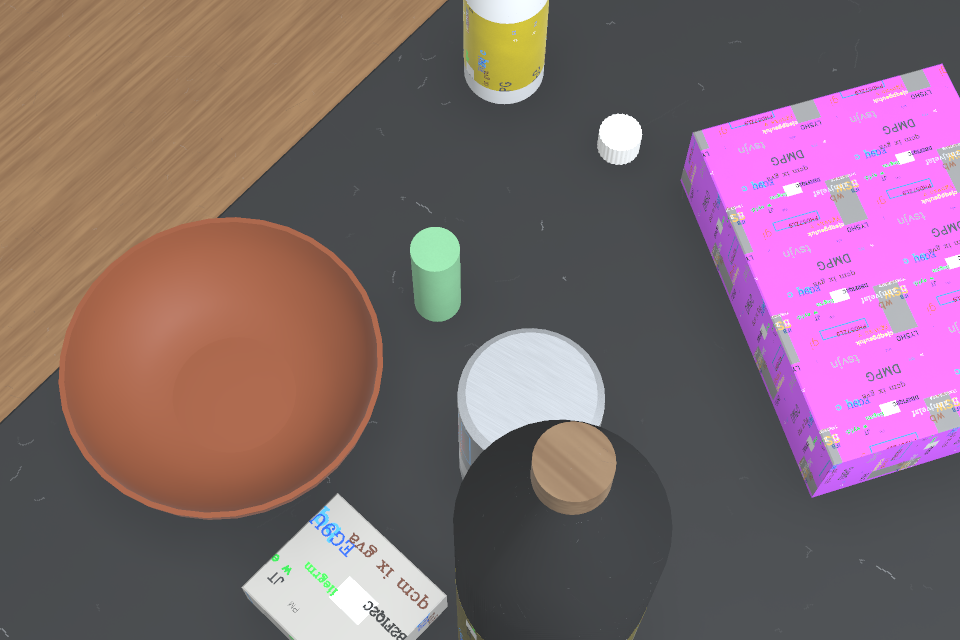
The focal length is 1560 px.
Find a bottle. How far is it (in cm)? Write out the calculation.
Position in the image: (558, 536)
Endpoints: (454, 530), (671, 530)
Size in pixels = 671 − 454 = 217 px
Actual size ≈ 8.6 cm
Depth = focal length × actual size ÷ size in pixels = 1560 × 8.6 ÷ 217 = 61.8 cm
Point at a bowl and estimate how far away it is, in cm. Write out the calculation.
Position in the image: (221, 368)
Endpoints: (151, 507), (290, 228)
Size in pixels = √((290 − 151)² + (507 − 228)²) = 312 px
Actual size ≈ 17.5 cm
Depth = focal length × actual size ÷ size in pixels = 1560 × 17.5 ÷ 312 = 87.5 cm
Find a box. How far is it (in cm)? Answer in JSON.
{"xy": [344, 583], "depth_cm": 82.5}
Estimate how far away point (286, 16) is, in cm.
199.2
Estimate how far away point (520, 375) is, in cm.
78.3
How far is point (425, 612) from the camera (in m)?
0.819
